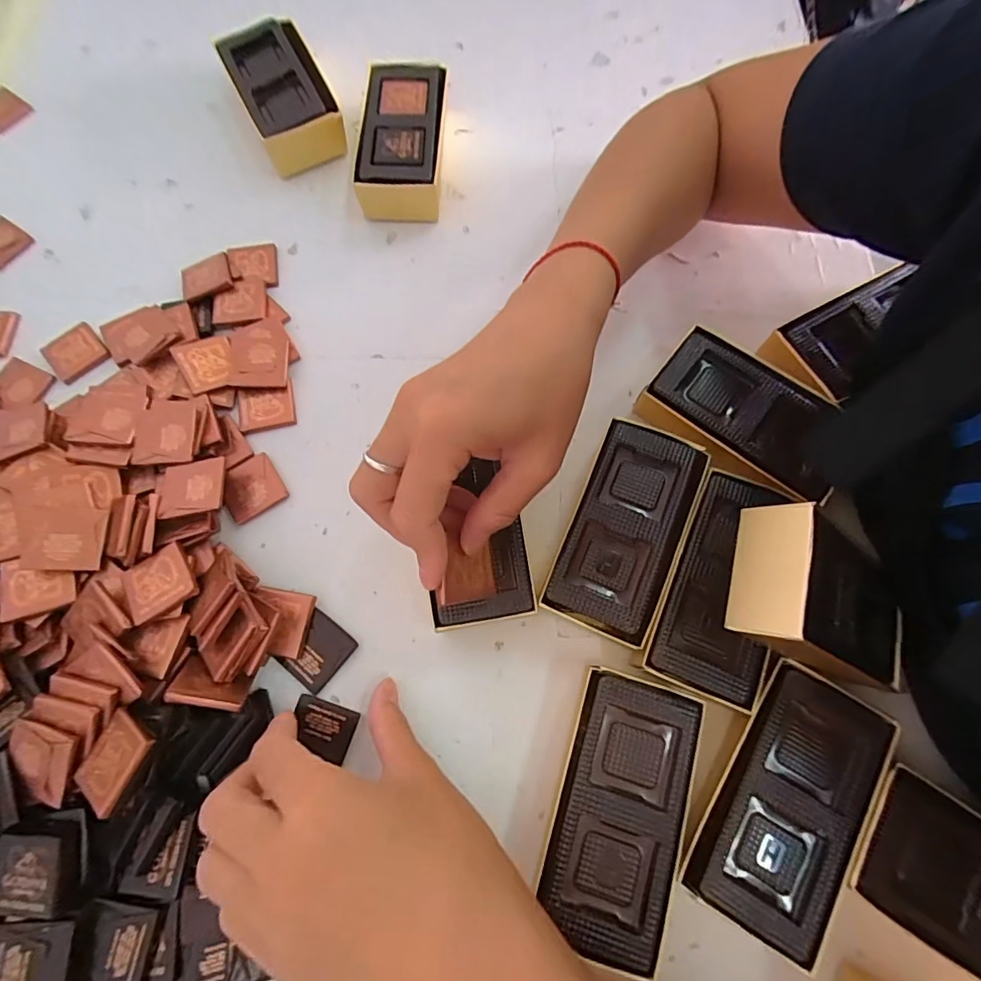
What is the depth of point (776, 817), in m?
0.220
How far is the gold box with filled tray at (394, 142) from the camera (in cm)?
35.2
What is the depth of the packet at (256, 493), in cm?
29.6
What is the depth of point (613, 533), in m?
0.258
